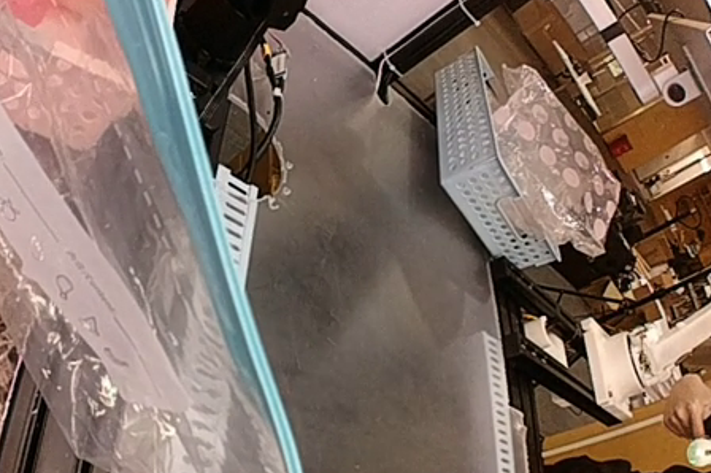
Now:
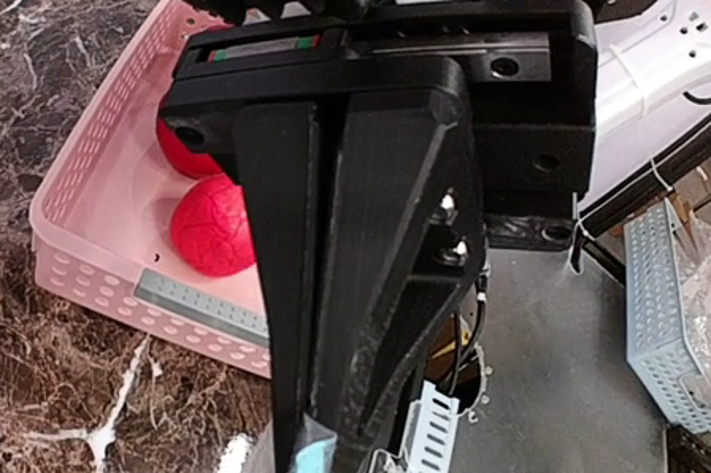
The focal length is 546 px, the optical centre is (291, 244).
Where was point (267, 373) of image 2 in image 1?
[45, 129]
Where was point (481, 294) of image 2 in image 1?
[278, 90]
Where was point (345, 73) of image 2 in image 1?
out of view
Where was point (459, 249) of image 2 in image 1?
moved
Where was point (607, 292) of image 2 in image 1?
[417, 129]
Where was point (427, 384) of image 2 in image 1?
[222, 168]
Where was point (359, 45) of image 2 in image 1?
out of view
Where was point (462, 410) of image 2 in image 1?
[261, 196]
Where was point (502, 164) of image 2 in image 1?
moved
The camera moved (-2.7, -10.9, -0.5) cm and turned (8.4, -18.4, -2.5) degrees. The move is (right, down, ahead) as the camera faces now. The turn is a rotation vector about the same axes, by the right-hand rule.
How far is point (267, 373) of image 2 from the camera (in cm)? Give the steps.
Match in image 1: (45, 129)
Lens distortion: too large to triangulate
Estimated depth ≈ 34.3 cm
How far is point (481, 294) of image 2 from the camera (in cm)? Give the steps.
Match in image 1: (278, 90)
Lens distortion: too large to triangulate
Estimated depth ≈ 46.5 cm
